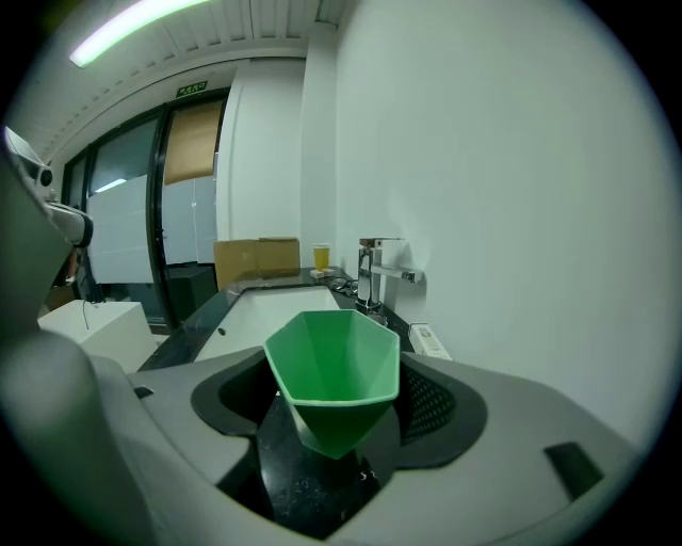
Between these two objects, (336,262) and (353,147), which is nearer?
(353,147)

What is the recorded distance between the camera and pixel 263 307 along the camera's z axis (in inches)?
17.22

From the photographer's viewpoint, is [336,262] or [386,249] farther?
[336,262]

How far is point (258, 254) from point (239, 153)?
0.782 metres

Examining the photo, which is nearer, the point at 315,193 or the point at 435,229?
the point at 435,229

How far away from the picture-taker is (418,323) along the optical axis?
0.267m

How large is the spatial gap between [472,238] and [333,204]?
761 millimetres

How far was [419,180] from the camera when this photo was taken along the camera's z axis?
11.29 inches

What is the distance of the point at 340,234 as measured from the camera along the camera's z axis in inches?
31.96

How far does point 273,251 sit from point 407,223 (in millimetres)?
990

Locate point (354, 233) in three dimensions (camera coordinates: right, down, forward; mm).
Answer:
(76, -161, 644)

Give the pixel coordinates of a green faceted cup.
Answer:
[333,373]

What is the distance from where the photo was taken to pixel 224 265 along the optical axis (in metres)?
1.032

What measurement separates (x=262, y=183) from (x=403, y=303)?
118.9 cm

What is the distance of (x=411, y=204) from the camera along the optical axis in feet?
1.050

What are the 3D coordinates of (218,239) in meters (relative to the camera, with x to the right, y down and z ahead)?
(-0.856, -0.242, 1.022)

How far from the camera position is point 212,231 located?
1268mm

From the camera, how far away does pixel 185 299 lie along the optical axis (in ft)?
4.481
